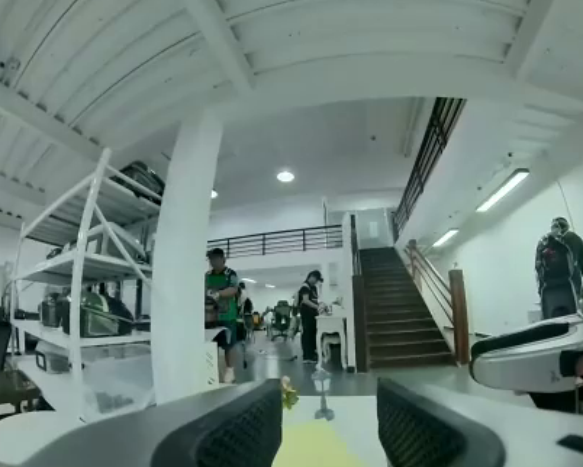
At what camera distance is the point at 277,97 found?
5.143 feet

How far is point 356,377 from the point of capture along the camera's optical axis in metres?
2.158

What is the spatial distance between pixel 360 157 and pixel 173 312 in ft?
23.611

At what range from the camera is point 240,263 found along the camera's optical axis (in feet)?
24.984

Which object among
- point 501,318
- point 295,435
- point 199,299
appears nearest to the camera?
point 295,435

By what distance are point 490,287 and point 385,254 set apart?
119.92 inches

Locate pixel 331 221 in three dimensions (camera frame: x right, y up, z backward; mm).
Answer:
(1350, 440, -7452)

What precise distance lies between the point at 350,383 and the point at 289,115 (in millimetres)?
5876

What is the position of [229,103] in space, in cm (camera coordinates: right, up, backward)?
(-49.1, 100.8, -162.9)

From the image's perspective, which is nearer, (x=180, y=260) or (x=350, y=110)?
(x=180, y=260)

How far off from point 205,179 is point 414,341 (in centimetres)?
327.8

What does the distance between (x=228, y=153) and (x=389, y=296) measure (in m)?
5.884

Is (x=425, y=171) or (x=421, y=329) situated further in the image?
(x=425, y=171)

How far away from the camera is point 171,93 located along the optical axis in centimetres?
172.0

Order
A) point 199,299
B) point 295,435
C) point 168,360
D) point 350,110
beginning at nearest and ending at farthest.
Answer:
point 295,435, point 168,360, point 199,299, point 350,110

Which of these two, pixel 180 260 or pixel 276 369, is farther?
pixel 276 369

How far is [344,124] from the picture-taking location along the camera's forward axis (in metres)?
5.608

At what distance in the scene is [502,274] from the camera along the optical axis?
2673 mm

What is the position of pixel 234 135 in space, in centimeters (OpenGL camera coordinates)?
(-160.4, 271.1, -598.9)

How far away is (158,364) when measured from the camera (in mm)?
1043

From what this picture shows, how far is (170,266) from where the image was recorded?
47.66 inches

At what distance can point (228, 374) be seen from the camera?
7.570 feet

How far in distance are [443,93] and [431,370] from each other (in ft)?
9.491
